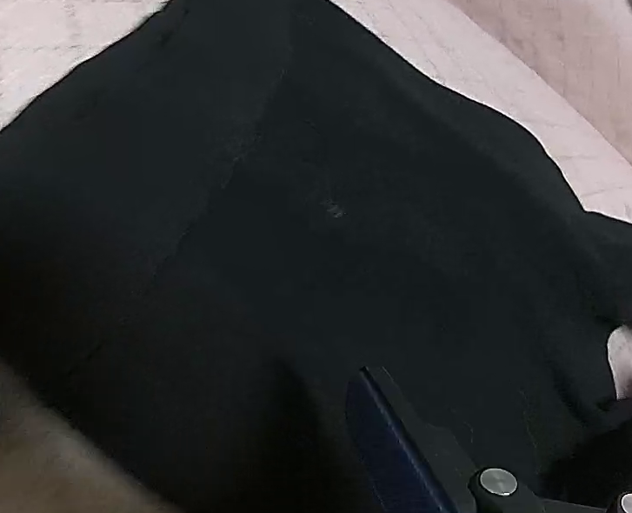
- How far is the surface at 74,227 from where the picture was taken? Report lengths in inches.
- 5 in
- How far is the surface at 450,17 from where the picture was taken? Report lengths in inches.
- 17 in
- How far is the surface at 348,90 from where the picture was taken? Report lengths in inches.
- 9 in
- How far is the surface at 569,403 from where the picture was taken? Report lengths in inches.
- 8 in
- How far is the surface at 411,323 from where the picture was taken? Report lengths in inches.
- 7 in
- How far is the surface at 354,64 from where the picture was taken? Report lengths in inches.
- 10 in
